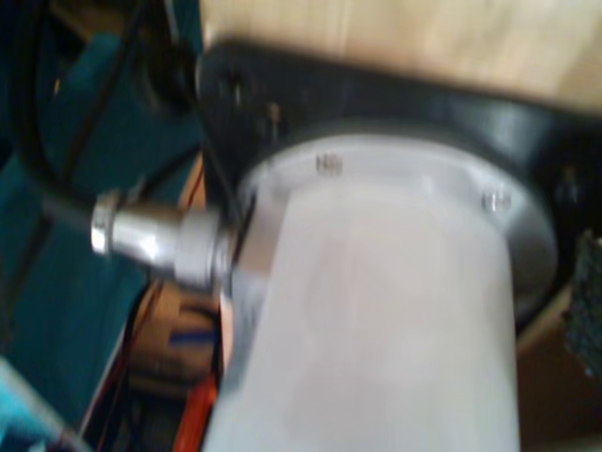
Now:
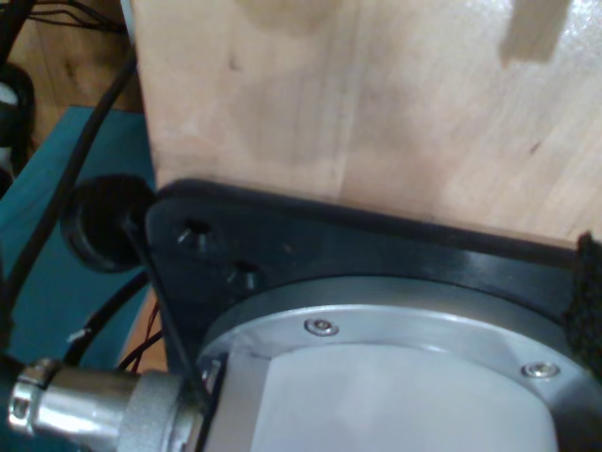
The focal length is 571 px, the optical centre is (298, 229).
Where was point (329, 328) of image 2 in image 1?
[334, 168]
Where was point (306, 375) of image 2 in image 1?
[315, 202]
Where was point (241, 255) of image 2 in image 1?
[267, 104]
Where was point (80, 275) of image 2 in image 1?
hidden
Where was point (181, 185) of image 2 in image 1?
[223, 42]
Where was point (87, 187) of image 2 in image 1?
[151, 46]
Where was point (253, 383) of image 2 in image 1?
[274, 213]
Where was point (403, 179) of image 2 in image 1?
[393, 36]
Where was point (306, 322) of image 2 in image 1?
[316, 163]
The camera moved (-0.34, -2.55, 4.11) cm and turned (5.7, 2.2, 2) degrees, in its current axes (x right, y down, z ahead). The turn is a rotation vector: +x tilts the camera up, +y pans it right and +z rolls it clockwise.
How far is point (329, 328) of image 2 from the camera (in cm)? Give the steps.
Same point in image 1: (334, 168)
Lens distortion: small
With the camera's turn undone = (334, 168) rotated by (-5.7, -2.2, -2) degrees = (311, 224)
Shift in y = 224 - 328 = -104 px
Pixels from centre = 224 - 229 = -5 px
Depth = (focal length · move down - pixels from centre · move ahead) / shift = (571 · (-2.55) - (-5) · 4.11) / (-104) = (-1456.05 - (-20.55)) / (-104) = -1435.5 / (-104) = 13.8 cm
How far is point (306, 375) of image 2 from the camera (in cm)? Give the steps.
Same point in image 1: (315, 202)
Lens distortion: small
With the camera's turn undone = (315, 202) rotated by (-5.7, -2.2, -2) degrees = (293, 259)
Shift in y = 259 - 375 = -116 px
Pixels from centre = 259 - 229 = 30 px
Depth = (focal length · move down - pixels from centre · move ahead) / shift = (571 · (-2.55) - 30 · 4.11) / (-116) = (-1456.05 - 123.3) / (-116) = -1579.35 / (-116) = 13.6 cm
